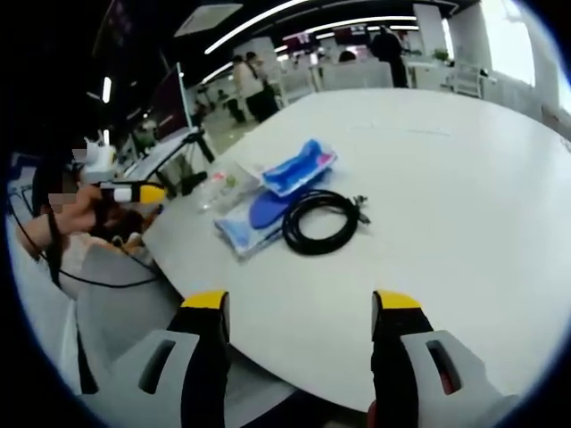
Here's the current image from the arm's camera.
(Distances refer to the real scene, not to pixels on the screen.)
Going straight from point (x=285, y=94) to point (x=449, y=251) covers 2.76 meters.
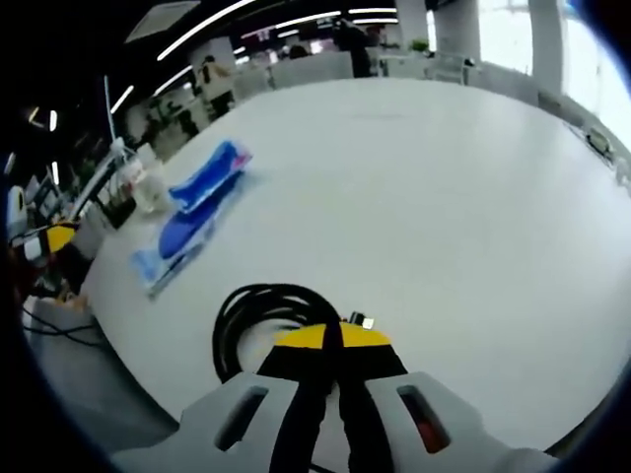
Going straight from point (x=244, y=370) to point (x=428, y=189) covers 0.26 meters.
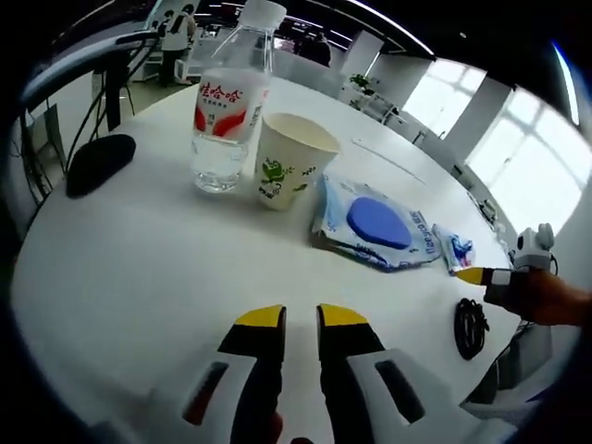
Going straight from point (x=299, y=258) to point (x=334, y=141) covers 0.11 meters.
